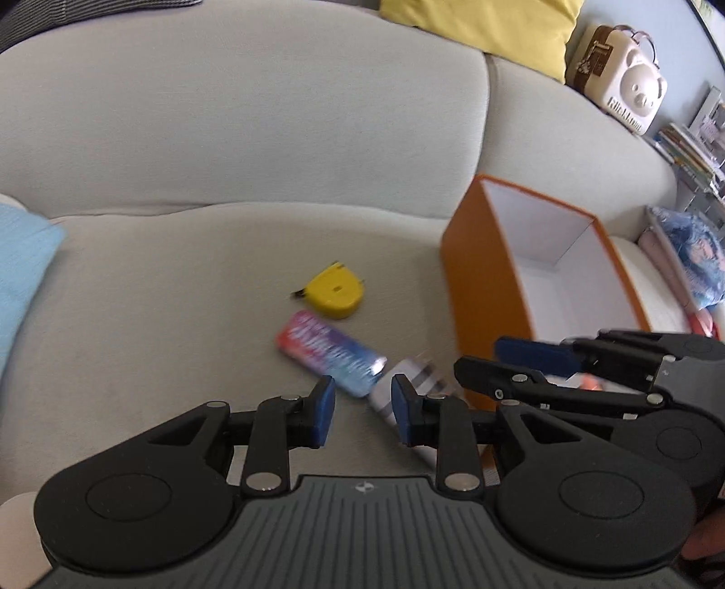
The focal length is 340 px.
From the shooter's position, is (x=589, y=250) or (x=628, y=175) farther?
(x=628, y=175)

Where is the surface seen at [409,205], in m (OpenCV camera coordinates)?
(0.059, -0.144, 0.486)

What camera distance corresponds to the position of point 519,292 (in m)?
0.25

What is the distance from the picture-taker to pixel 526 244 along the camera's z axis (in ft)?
1.39

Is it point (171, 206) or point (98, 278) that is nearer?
point (98, 278)

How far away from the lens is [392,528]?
0.05 m

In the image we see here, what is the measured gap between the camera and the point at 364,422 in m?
0.27

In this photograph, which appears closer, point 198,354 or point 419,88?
point 198,354

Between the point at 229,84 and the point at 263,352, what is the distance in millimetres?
316

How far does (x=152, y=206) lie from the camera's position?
36.1cm

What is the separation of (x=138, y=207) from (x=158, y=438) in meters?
0.41

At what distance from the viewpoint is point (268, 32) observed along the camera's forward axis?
298 millimetres

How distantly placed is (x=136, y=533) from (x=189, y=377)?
0.790 feet

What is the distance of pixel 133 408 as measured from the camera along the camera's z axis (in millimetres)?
218

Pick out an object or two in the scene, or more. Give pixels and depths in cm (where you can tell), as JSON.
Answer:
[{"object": "yellow tape measure", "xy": [335, 290], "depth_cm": 31.4}, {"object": "colourful flat pack", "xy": [326, 346], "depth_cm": 28.1}, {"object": "cream bear-faced case", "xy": [625, 76]}, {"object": "beige sofa seat", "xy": [181, 290], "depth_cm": 29.5}, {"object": "yellow cushion", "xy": [490, 32], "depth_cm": 38.5}, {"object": "light blue cushion", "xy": [22, 253]}]

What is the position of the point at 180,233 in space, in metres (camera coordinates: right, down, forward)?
(-0.217, -0.078, 0.336)

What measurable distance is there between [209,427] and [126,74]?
0.44m

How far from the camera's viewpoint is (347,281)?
32.3 centimetres
